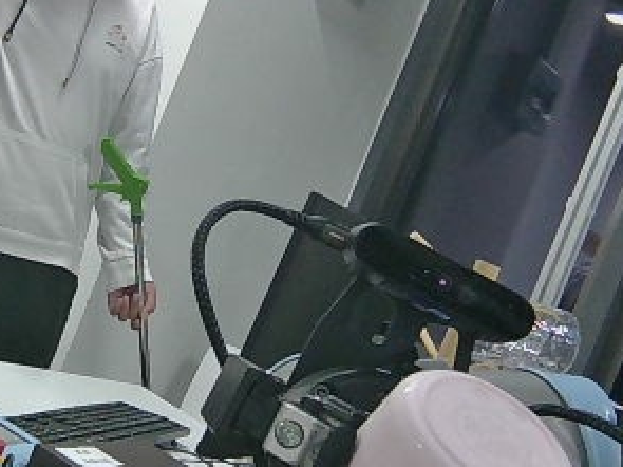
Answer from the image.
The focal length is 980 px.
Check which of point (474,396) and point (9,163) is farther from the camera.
point (9,163)

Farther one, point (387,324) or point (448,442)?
point (387,324)

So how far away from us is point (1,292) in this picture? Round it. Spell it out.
one hundred seventy-one centimetres

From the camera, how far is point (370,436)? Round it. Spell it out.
twenty-nine centimetres

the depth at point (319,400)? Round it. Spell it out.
thirty-two centimetres

